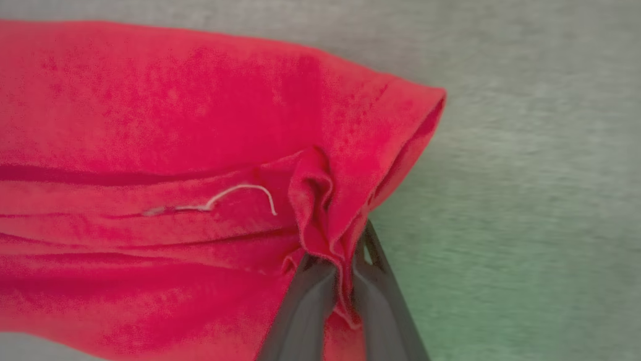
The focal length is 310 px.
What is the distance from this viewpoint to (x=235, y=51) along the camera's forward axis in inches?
3.70

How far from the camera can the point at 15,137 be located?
0.114 m

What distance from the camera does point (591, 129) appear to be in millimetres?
86

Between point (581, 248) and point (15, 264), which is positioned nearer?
point (581, 248)

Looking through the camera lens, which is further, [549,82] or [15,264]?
[15,264]

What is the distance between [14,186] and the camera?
115 millimetres

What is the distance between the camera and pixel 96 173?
11.2 cm

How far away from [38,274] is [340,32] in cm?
14.9

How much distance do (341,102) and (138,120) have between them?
69 millimetres

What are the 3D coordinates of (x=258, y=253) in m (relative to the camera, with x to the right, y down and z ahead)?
(-0.021, 0.025, 0.105)

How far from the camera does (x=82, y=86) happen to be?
0.345 feet

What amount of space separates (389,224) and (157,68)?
0.091 m

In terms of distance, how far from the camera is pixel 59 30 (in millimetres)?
104

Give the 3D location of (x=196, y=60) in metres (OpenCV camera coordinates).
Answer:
(-0.039, -0.038, 0.097)

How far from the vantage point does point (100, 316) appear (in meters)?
0.120

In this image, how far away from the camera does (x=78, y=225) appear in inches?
4.47

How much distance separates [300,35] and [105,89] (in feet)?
0.224

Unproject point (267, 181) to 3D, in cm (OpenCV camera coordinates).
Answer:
(-1.7, 0.1, 9.8)

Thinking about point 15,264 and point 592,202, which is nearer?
point 592,202

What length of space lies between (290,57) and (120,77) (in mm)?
59

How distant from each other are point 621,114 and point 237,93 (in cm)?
11.9
